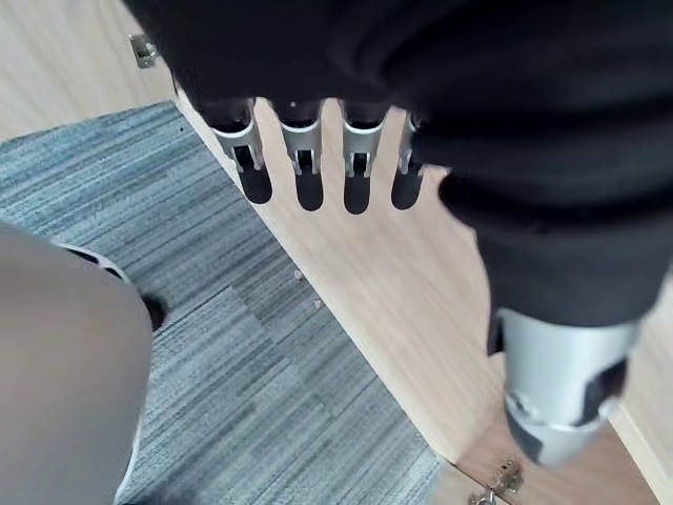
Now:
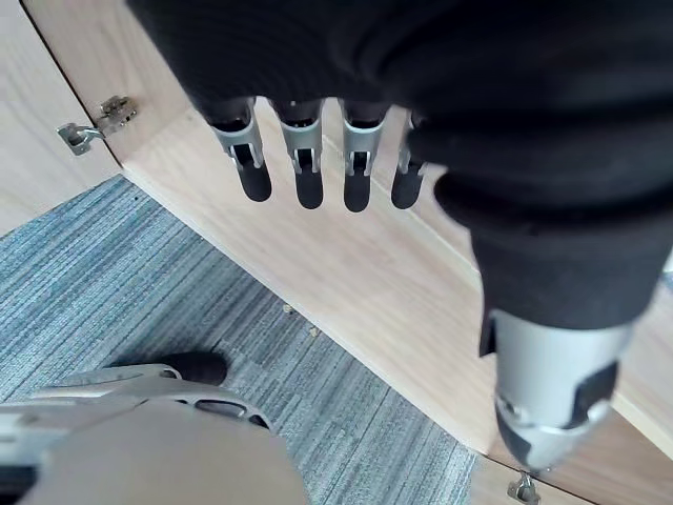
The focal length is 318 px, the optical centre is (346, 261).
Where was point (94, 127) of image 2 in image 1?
hidden
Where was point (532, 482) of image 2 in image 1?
[494, 498]
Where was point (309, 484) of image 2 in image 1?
[277, 446]
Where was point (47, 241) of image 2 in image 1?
[87, 147]
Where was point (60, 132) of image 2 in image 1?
[132, 40]
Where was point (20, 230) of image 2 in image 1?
[63, 130]
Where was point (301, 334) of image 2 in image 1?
[305, 302]
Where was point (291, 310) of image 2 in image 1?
[302, 277]
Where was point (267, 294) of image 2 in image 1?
[283, 255]
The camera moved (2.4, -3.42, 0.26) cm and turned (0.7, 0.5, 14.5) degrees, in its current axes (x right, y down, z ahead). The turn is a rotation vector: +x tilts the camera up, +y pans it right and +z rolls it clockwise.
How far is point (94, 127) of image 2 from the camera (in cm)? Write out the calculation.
In image 1: hidden, so can't triangulate
Depth by eye ≈ 41.2 cm
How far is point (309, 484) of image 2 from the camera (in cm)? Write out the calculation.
In image 1: (277, 446)
Lens distortion: small
Corrected for the turn = (277, 446) rotated by (-0.7, -0.5, -14.5) degrees = (323, 463)
Shift in y = 463 - 484 = -21 px
Pixels from centre = 463 - 261 = 202 px
Depth = (focal length · move down - pixels from centre · move ahead) / shift = (318 · (-3.42) - 202 · 0.26) / (-21) = (-1087.56 - 52.52) / (-21) = -1140.08 / (-21) = 54.3 cm
